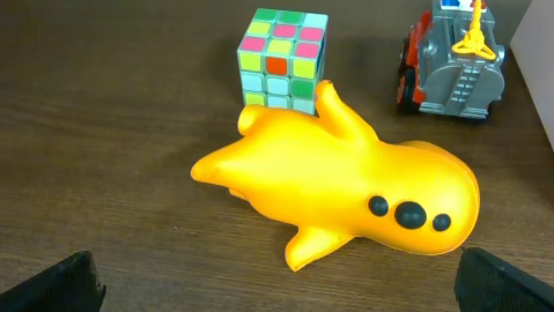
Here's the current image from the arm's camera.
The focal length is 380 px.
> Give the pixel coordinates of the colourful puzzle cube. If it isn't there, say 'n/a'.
<281, 59>
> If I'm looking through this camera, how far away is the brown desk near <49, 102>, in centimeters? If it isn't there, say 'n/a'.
About 31.0cm
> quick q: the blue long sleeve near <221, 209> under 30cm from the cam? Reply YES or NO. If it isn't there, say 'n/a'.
n/a
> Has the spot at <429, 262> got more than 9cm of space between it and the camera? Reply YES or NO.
YES
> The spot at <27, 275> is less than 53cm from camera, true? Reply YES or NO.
YES
